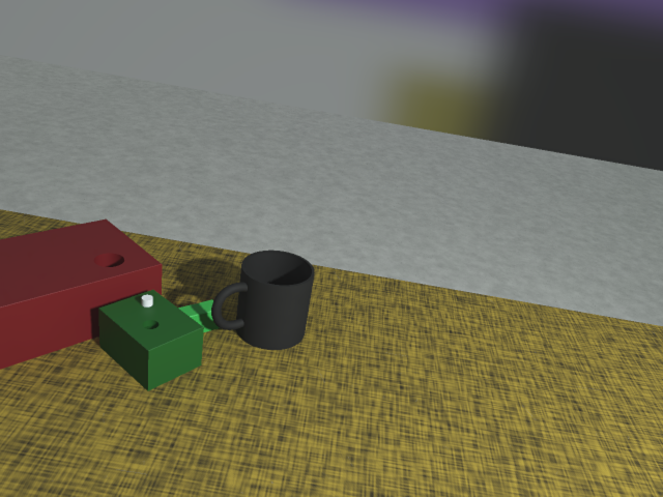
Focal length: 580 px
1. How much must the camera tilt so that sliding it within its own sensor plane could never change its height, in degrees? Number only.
64
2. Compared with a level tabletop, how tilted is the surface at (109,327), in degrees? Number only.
90
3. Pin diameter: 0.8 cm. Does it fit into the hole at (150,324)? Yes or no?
yes
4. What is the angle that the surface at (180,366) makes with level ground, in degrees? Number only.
90
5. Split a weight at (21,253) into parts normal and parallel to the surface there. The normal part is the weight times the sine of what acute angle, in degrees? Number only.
90
